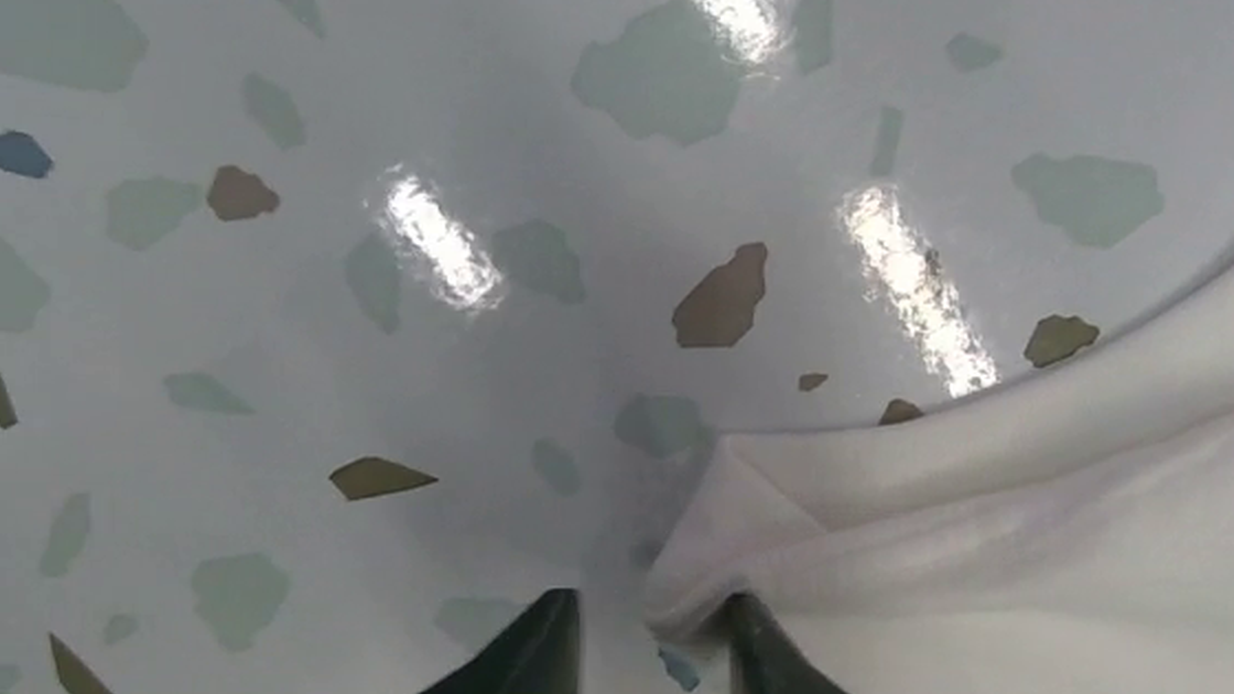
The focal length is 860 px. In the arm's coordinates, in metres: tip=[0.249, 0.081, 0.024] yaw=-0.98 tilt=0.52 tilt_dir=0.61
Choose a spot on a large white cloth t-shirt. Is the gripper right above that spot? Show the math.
Large white cloth t-shirt: pixel (1109, 571)
Spot straight below the gripper: (655, 585)
Error right in the picture: about 0.085 m
Error up in the picture: about 0.002 m
Picture right, in the arm's axes = (cos(yaw), sin(yaw)) = (cos(-0.98), sin(-0.98)) = (0.557, -0.830)
Picture up, in the arm's axes = (-sin(yaw), cos(yaw)) = (0.830, 0.557)
Move = error right * picture right + error up * picture up = 0.085 * (0.557, -0.830) + 0.002 * (0.830, 0.557) = (0.049, -0.069) m
Goal = tip + move = (0.249, 0.081) + (0.049, -0.069) = (0.298, 0.012) m
Distance to move = sqrt(0.049^2 + (-0.069)^2) = 0.085 m
Lined up (within 0.02 m)? 0.085 >= 0.02, so no
